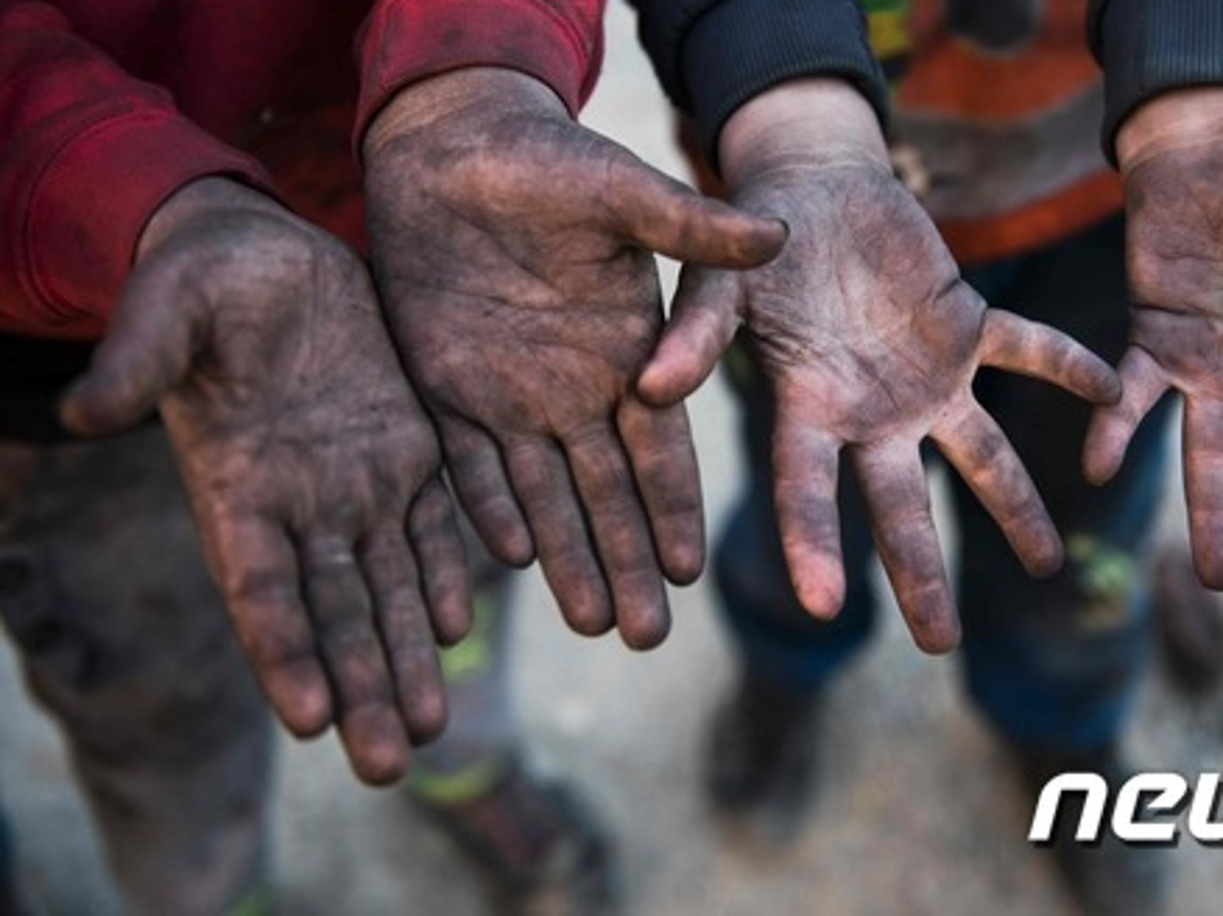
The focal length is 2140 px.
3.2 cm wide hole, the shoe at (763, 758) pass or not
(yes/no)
no

